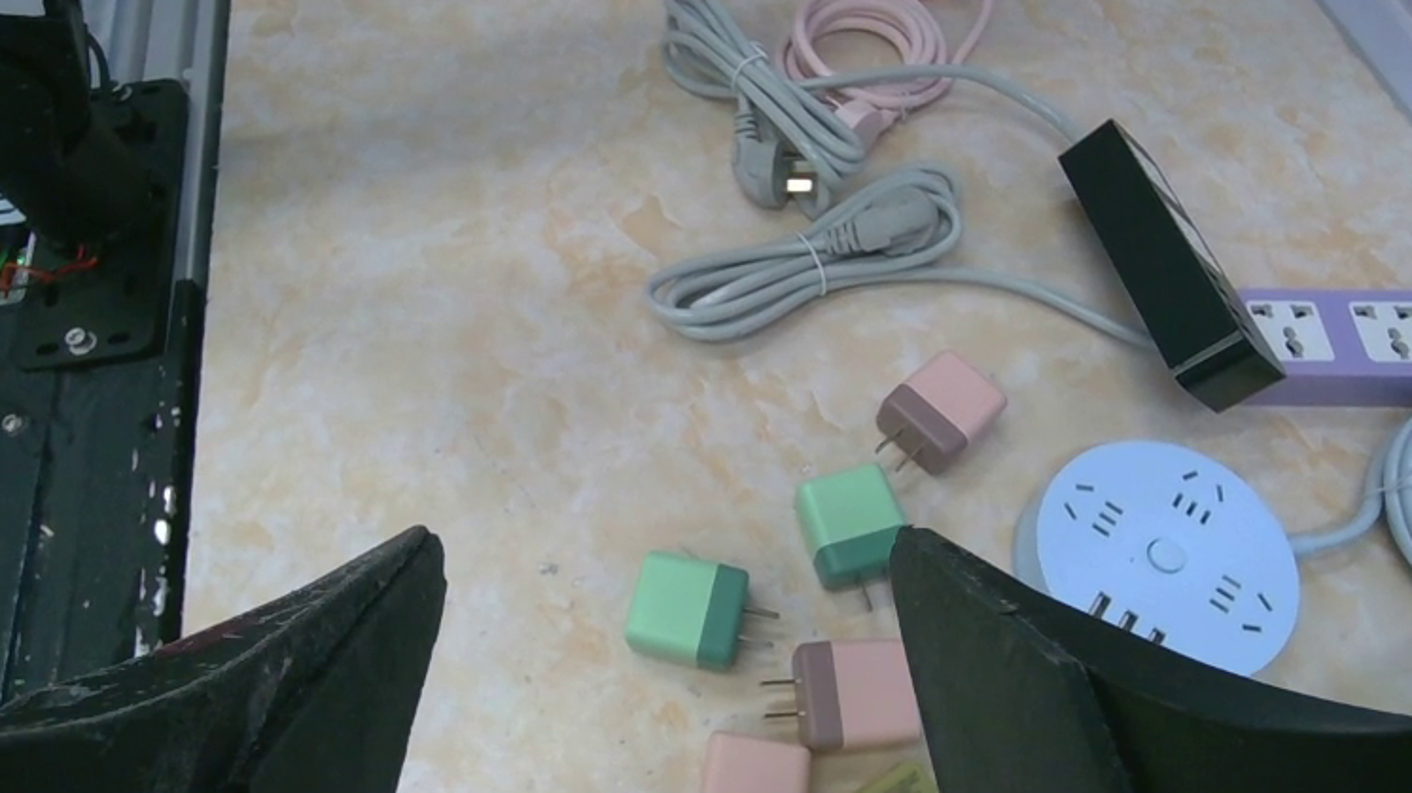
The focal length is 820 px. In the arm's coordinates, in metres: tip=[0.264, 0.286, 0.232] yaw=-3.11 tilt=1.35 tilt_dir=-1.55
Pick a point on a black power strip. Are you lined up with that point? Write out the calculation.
Black power strip: pixel (1221, 360)
Where the gripper would land, going straight down: (672, 722)
Gap right in the picture ~ 0.232 m
Gap up in the picture ~ 0.135 m
Picture right, in the arm's axes = (cos(yaw), sin(yaw)) = (cos(-3.11), sin(-3.11)) = (-1.000, -0.032)
Picture up, in the arm's axes = (-sin(yaw), cos(yaw)) = (0.032, -1.000)
Move = gap right * picture right + gap up * picture up = 0.232 * (-1.000, -0.032) + 0.135 * (0.032, -1.000) = (-0.228, -0.142) m
Goal = tip + move = (0.264, 0.286) + (-0.228, -0.142) = (0.036, 0.144) m
Distance to move = sqrt((-0.228)**2 + (-0.142)**2) = 0.269 m
Lined up (within 0.02 m)? 0.269 >= 0.02, so no
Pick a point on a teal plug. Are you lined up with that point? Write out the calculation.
Teal plug: pixel (847, 508)
Where the gripper would land, going straight down: (672, 722)
Gap right in the picture ~ 0.075 m
Gap up in the picture ~ 0.084 m
Picture right, in the arm's axes = (cos(yaw), sin(yaw)) = (cos(-3.11), sin(-3.11)) = (-1.000, -0.032)
Picture up, in the arm's axes = (-sin(yaw), cos(yaw)) = (0.032, -1.000)
Move = gap right * picture right + gap up * picture up = 0.075 * (-1.000, -0.032) + 0.084 * (0.032, -1.000) = (-0.072, -0.086) m
Goal = tip + move = (0.264, 0.286) + (-0.072, -0.086) = (0.192, 0.200) m
Distance to move = sqrt((-0.072)**2 + (-0.086)**2) = 0.112 m
Lined up (within 0.02 m)? 0.112 >= 0.02, so no
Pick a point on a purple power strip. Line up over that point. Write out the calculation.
Purple power strip: pixel (1376, 347)
Where the gripper would land, going straight down: (672, 722)
Gap right in the picture ~ 0.330 m
Gap up in the picture ~ 0.161 m
Picture right, in the arm's axes = (cos(yaw), sin(yaw)) = (cos(-3.11), sin(-3.11)) = (-1.000, -0.032)
Picture up, in the arm's axes = (-sin(yaw), cos(yaw)) = (0.032, -1.000)
Move = gap right * picture right + gap up * picture up = 0.330 * (-1.000, -0.032) + 0.161 * (0.032, -1.000) = (-0.325, -0.172) m
Goal = tip + move = (0.264, 0.286) + (-0.325, -0.172) = (-0.061, 0.114) m
Distance to move = sqrt((-0.325)**2 + (-0.172)**2) = 0.368 m
Lined up already (within 0.02 m)? 0.368 >= 0.02, so no
